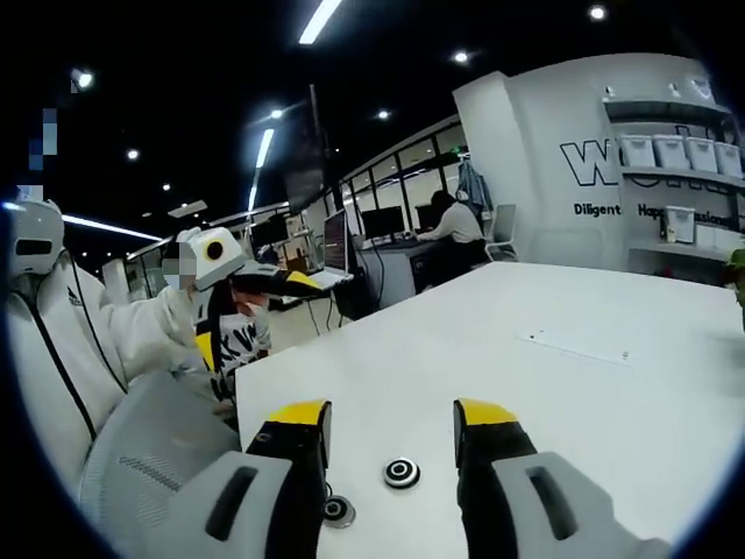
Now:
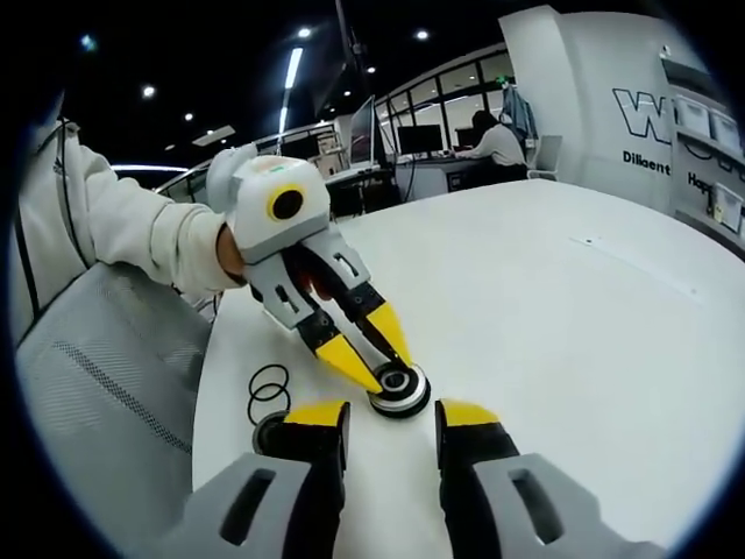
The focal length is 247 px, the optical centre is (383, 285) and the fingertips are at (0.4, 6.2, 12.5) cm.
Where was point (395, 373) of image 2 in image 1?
[398, 464]
